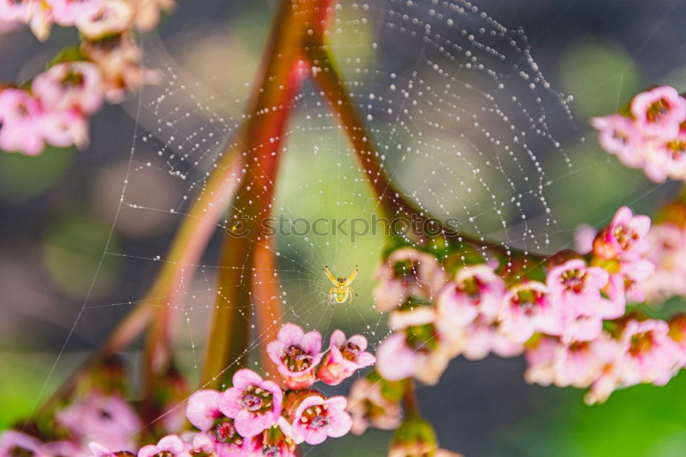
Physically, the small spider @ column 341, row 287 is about 1.1 cm in length.
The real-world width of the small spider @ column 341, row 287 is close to 0.7 cm.
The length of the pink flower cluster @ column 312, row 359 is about 2.5 cm.
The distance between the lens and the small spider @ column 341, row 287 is 16.5 cm.
